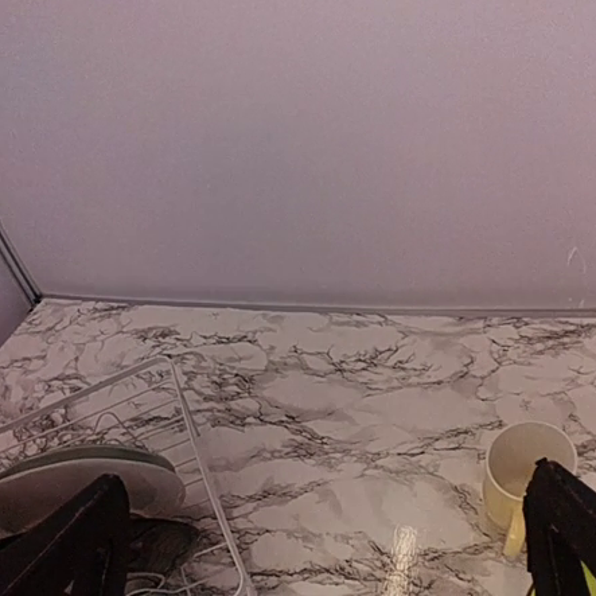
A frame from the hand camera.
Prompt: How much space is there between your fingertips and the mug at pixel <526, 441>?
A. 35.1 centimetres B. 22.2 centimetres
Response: A

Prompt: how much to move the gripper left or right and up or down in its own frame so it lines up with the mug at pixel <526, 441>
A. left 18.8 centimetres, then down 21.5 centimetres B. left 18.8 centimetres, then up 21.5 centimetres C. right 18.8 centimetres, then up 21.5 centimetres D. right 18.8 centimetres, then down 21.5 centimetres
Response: D

